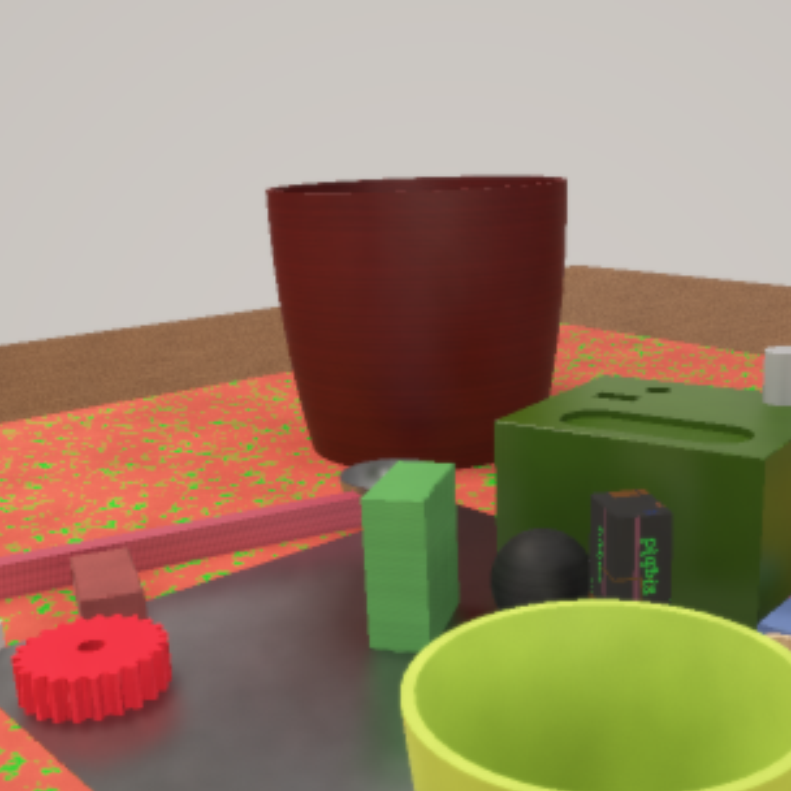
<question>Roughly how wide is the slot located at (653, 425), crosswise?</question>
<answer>3.1 cm.</answer>
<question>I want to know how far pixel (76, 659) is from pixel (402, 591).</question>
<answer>12.4 cm.</answer>
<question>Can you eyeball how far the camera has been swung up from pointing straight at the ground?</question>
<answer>77 degrees.</answer>
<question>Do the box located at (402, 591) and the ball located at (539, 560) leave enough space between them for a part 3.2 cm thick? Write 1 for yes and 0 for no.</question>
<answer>0</answer>
